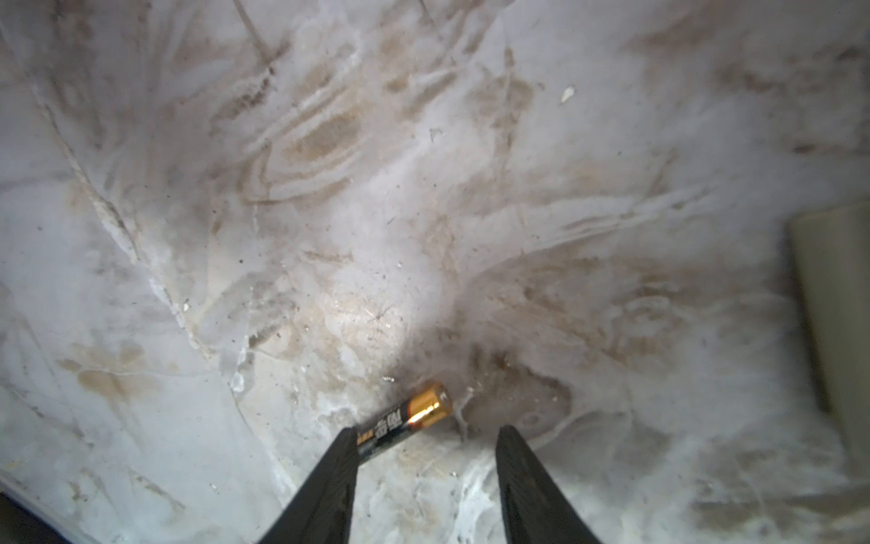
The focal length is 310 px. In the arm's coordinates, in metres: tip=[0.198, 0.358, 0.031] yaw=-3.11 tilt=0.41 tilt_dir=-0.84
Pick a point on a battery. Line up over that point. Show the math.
Battery: pixel (404, 420)
Spot straight below the gripper: (430, 429)
Gap right in the image: about -0.009 m
Gap up in the image: about 0.001 m
Image right, in the arm's axes = (cos(yaw), sin(yaw)) = (cos(-3.11), sin(-3.11)) = (-1.000, -0.032)
Image up, in the arm's axes = (-sin(yaw), cos(yaw)) = (0.032, -1.000)
Move = gap right * image right + gap up * image up = -0.009 * (-1.000, -0.032) + 0.001 * (0.032, -1.000) = (0.009, -0.001) m
Target = tip + move = (0.198, 0.358) + (0.009, -0.001) = (0.207, 0.357) m
Length of the move = sqrt(0.009^2 + (-0.001)^2) = 0.009 m
Lined up before the move (within 0.02 m)? 0.009 < 0.02, so yes
